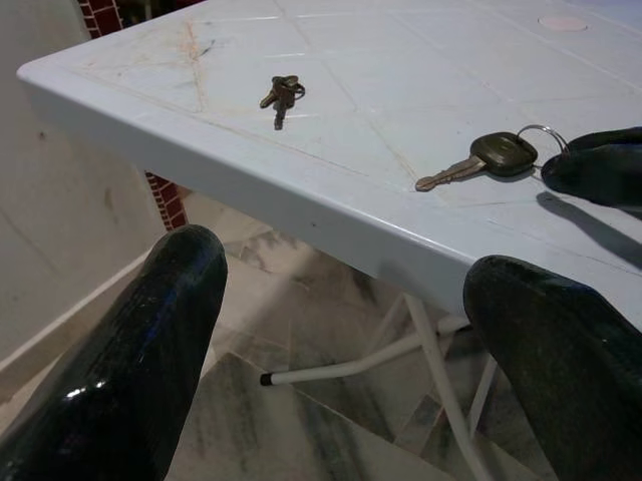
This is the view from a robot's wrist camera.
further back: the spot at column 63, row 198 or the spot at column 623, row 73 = spot at column 63, row 198
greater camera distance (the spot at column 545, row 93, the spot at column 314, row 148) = spot at column 545, row 93
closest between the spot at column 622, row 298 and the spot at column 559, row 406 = spot at column 559, row 406
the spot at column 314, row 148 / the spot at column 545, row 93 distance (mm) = 197
